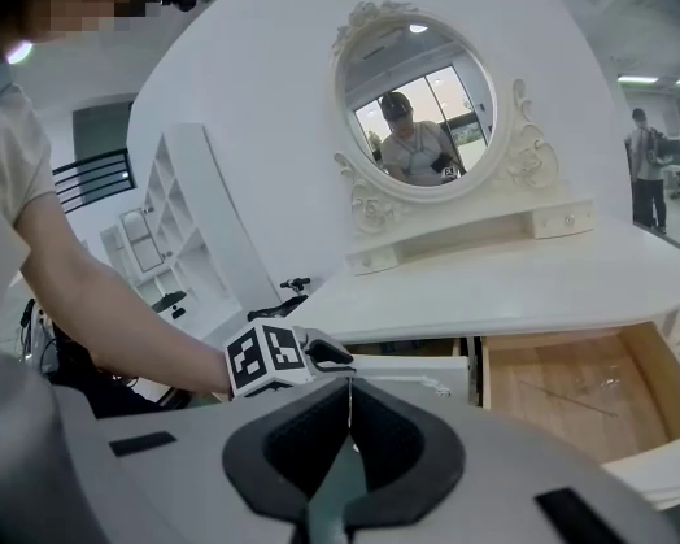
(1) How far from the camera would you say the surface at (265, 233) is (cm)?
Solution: The camera is 103 centimeters from the surface at (265, 233).
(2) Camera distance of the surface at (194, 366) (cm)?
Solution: Looks like 18 centimeters.
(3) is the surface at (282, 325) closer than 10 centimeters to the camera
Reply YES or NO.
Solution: NO
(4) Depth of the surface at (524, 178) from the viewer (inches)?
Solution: Roughly 15 inches from the viewpoint.
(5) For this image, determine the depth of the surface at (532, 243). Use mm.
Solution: Depth: 348 millimeters.
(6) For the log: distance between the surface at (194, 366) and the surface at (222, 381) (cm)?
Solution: Somewhere around 4 centimeters.
